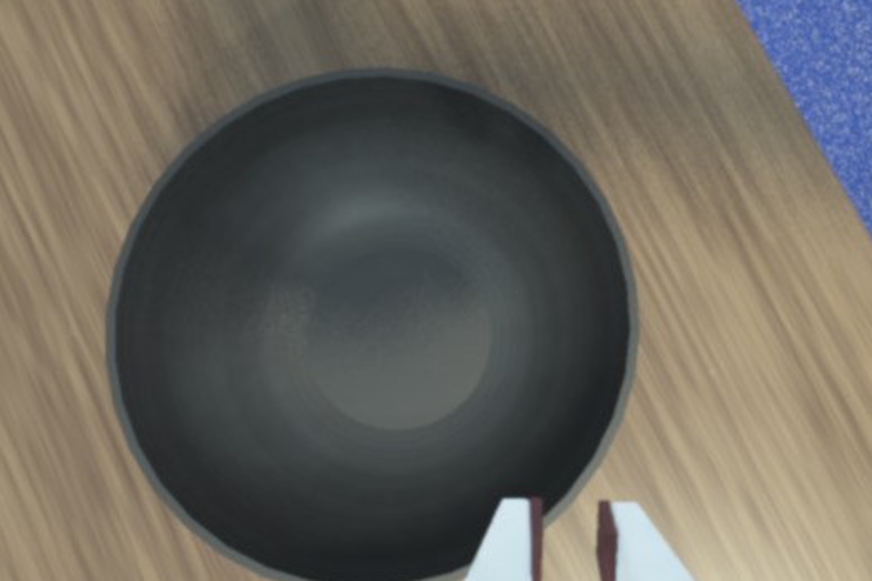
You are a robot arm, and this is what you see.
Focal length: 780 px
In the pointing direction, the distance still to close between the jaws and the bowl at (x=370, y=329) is 15.0cm.
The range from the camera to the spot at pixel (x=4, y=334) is 29.7cm.
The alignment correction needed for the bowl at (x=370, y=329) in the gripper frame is 6.7cm left and 0.9cm up.
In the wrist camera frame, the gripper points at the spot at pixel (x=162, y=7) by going up.
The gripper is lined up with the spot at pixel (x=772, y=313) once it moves 8.6cm right and 1.4cm up.
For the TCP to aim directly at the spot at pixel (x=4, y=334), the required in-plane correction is 20.6cm left and 0.6cm up.
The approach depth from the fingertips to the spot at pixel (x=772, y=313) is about 15.6cm.
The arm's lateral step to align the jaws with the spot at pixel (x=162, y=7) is 15.4cm left.
